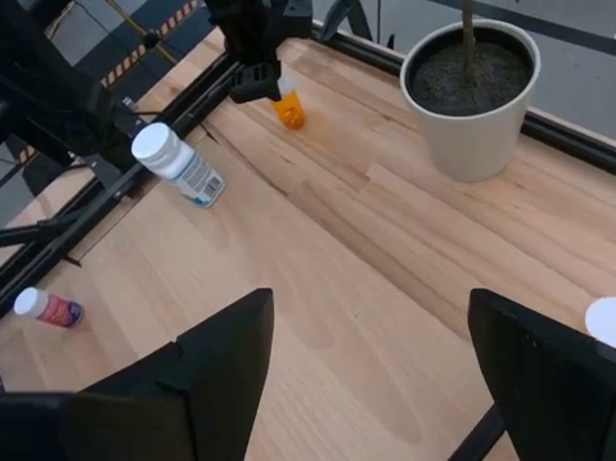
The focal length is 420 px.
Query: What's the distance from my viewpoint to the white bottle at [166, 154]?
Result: Approximately 14.3 inches
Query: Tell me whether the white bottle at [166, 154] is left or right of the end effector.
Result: Left
